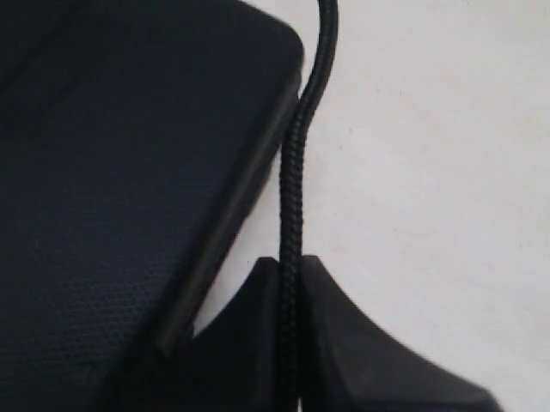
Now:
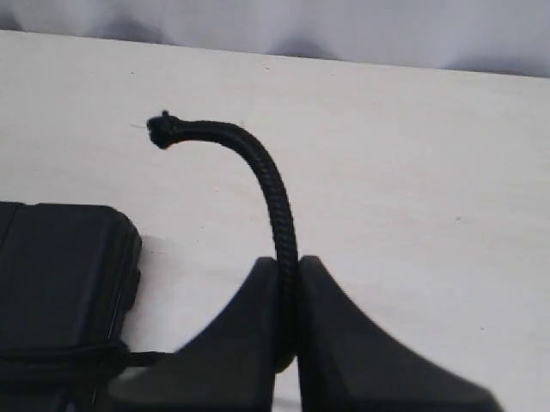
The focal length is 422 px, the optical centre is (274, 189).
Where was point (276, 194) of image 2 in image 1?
moved
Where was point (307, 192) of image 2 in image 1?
[503, 146]
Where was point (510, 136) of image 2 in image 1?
out of view
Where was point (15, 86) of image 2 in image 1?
out of view
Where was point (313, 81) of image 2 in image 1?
[525, 14]
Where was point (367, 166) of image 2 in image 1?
out of view
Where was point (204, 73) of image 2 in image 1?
out of view
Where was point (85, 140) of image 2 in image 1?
out of view
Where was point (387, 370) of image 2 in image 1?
on the gripper
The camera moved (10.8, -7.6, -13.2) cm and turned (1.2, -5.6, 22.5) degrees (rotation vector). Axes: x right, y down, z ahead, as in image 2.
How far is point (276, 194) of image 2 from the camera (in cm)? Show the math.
In image 1: it moved, so can't triangulate
Depth ≈ 11.5 cm
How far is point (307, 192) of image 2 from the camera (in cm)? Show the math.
In image 1: (503, 146)
Lens distortion: small
Corrected for the turn = (503, 146) rotated by (-1.2, 5.6, -22.5) degrees = (522, 55)
Disparity in x = 522 − 307 = 215 px
Pixels from centre = 522 − 274 = 248 px
Depth = (focal length × move right − pixels from centre × move ahead) / disparity = (422 × 10.8 − 248 × (-13.2)) / 215 = (4557.6 − (-3273.6)) / 215 = 7831.2 / 215 = 36.4 cm
